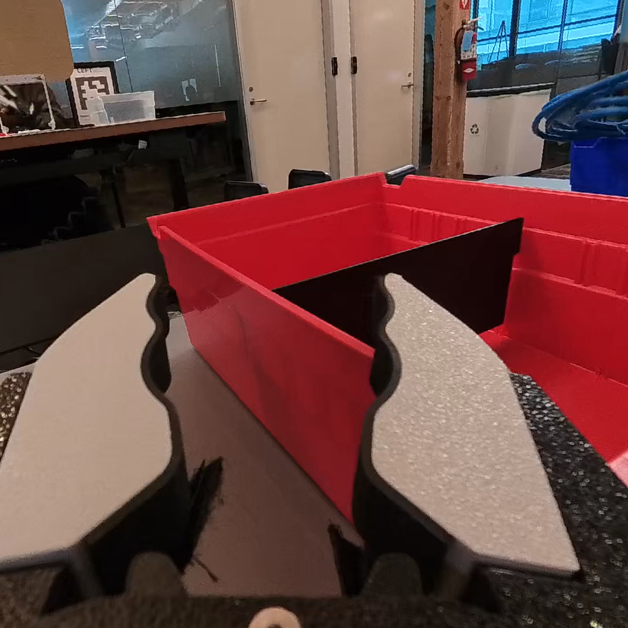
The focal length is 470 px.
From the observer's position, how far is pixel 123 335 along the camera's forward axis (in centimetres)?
9.6

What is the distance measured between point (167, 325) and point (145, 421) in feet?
0.13

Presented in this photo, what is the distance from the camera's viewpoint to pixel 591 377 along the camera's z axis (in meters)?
0.29

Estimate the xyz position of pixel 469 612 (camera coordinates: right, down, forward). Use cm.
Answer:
(1.7, 3.3, 5.4)

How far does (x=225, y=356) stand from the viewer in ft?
0.91

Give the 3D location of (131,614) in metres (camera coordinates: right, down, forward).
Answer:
(-0.020, 0.033, 0.050)

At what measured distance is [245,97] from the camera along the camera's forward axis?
3.97 metres

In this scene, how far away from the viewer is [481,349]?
10.1 cm

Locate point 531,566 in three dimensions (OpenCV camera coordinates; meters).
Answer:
(0.027, 0.032, 0.063)

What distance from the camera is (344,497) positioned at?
19.9cm

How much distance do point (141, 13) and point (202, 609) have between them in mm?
4234

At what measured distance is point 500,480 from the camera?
2.91 inches

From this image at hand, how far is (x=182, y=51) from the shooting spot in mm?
3648

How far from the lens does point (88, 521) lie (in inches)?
2.44
